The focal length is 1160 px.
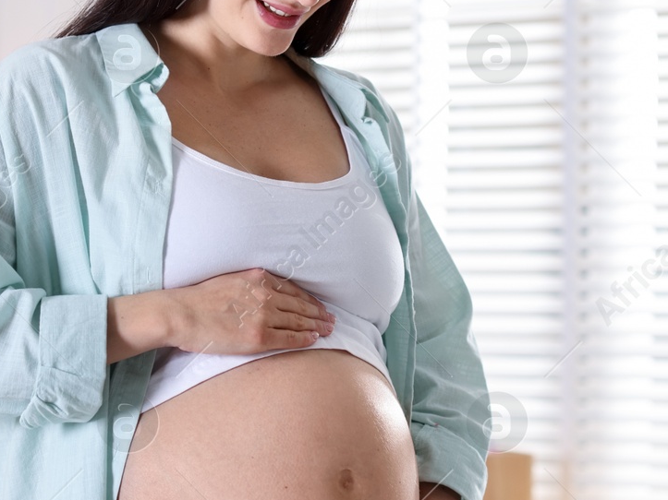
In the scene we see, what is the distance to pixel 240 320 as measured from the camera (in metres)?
0.84

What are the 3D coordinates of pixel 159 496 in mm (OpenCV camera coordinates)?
(-129, 182, 858)

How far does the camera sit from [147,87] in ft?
3.04

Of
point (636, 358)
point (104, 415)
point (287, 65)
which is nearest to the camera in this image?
point (104, 415)

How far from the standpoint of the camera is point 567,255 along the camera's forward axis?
8.08ft

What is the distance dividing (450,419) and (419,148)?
60.4 inches

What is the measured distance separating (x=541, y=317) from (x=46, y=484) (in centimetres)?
176

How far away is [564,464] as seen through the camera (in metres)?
2.45

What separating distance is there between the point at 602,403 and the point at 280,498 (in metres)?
1.69

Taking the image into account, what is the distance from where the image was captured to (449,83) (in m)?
2.52

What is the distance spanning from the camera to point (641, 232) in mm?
2414

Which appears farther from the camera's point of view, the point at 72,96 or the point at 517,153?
the point at 517,153

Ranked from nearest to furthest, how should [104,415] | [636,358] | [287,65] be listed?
[104,415]
[287,65]
[636,358]

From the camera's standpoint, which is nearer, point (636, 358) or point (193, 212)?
point (193, 212)

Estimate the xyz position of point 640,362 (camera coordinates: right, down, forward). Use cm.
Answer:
(63, 23, 242)

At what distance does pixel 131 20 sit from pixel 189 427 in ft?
1.20

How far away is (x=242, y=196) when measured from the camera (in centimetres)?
89

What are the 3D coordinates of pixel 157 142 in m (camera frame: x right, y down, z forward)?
(-0.14, -0.08, 0.90)

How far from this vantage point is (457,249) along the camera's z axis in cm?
251

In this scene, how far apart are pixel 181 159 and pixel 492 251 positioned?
1.66m

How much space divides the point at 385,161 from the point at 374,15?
1.58 meters

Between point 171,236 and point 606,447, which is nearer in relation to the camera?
point 171,236

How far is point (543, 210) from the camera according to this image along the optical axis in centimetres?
247
